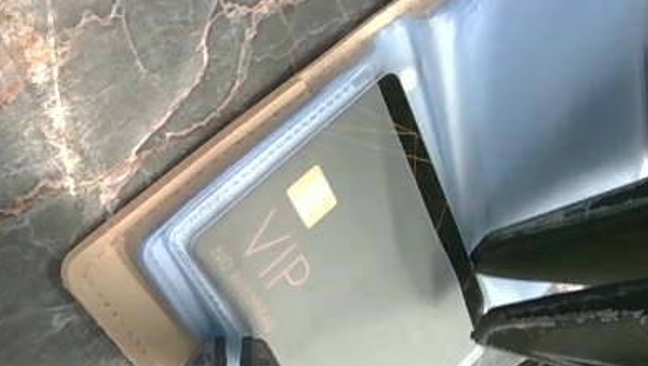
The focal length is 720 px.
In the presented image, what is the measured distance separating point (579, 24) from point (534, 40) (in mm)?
16

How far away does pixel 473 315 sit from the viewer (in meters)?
0.191

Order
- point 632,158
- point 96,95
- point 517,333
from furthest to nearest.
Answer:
point 632,158 > point 517,333 > point 96,95

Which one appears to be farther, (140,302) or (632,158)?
(632,158)

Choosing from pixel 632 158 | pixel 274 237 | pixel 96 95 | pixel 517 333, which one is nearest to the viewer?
pixel 96 95

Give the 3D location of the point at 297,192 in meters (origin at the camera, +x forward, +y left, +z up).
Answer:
(0.144, 0.006, -0.002)

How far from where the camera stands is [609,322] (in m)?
0.154

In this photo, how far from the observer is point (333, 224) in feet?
0.498

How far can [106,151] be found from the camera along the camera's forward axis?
122 millimetres

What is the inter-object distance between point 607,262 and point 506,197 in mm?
28

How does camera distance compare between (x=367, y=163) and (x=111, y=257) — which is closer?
(x=111, y=257)

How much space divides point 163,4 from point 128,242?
0.042 meters

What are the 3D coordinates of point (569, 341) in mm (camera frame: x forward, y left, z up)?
(163, -54, -36)

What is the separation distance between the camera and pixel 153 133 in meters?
0.127

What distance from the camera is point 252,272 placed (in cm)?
14.3

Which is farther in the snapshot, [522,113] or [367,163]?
[522,113]

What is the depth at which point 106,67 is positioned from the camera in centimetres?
11.8

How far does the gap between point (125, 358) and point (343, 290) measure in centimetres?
5.0

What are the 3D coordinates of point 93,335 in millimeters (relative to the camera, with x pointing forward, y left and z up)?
(131, 44, -29)

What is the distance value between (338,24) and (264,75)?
0.019 metres

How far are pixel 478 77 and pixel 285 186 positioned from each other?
0.054 meters

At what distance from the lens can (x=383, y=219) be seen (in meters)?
0.160

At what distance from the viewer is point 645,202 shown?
0.162 meters
